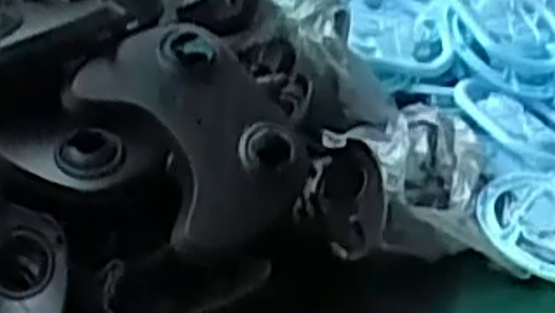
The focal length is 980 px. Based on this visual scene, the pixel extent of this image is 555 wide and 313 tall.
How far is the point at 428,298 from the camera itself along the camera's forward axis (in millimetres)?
555

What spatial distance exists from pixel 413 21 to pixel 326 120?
164 millimetres

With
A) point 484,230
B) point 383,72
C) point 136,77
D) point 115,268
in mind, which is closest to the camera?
point 115,268

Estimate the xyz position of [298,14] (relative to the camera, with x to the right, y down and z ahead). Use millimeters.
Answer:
(13, -89, 617)

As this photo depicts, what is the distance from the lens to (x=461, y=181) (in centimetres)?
61.3

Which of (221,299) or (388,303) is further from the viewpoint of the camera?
(388,303)

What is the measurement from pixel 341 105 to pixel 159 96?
176mm

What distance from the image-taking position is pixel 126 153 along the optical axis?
1.624ft

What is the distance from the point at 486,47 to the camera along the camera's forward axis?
726mm

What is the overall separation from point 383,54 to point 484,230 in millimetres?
169

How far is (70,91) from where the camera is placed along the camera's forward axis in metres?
0.49

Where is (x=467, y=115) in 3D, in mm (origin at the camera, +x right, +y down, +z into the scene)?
(131, -28, 675)

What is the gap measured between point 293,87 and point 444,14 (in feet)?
0.83

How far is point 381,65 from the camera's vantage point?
0.69m

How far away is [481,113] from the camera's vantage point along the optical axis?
2.238 feet

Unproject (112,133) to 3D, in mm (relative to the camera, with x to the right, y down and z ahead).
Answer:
(-82, -12, 490)

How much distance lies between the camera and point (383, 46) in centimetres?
69.0

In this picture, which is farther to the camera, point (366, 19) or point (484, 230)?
point (366, 19)

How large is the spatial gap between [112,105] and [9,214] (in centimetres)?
7.6

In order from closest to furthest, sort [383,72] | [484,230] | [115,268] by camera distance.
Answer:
[115,268] < [484,230] < [383,72]

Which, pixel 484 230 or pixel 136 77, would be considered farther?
pixel 484 230

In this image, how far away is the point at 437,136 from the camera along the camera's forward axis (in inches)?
24.64

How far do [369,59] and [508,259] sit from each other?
17.9cm
